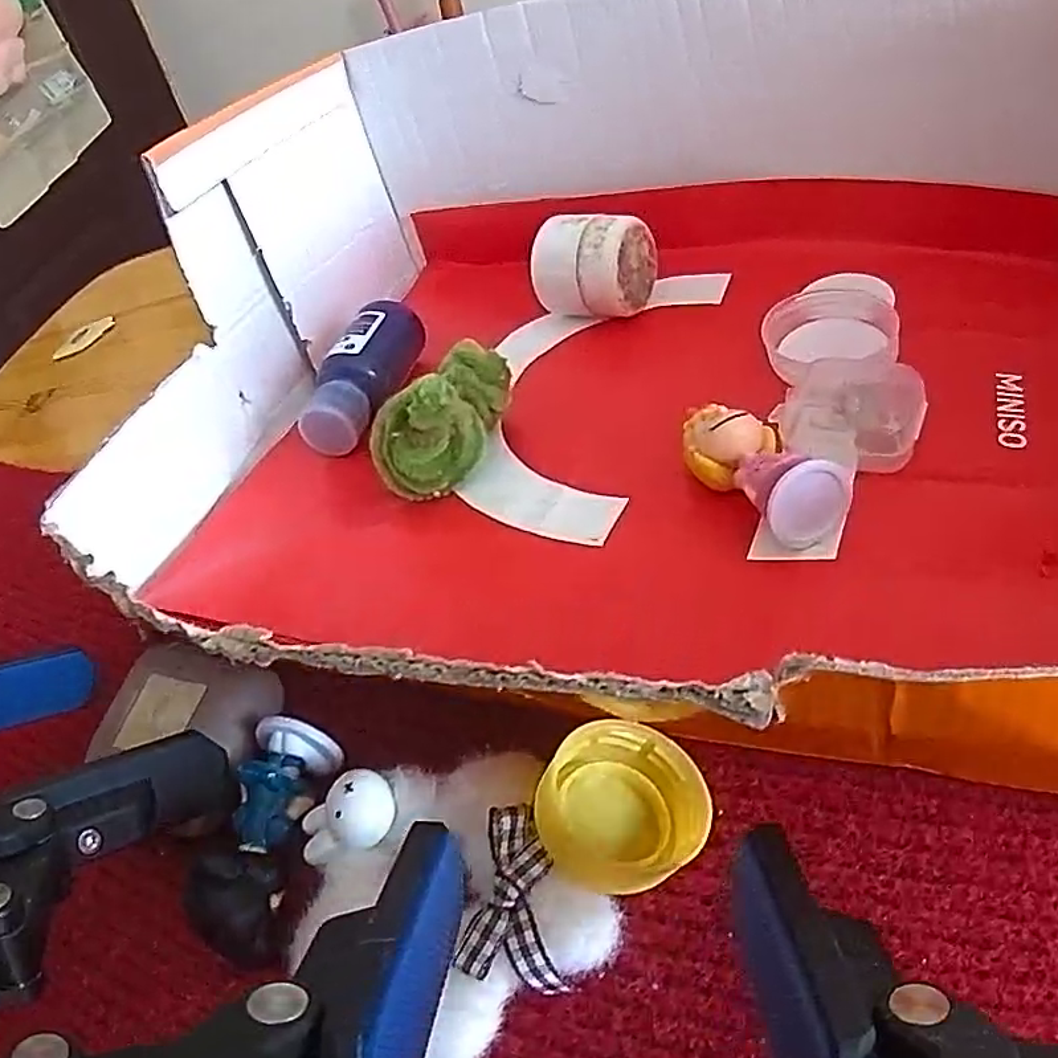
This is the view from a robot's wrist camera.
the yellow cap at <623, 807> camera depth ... 14 cm
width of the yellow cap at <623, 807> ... 3 cm
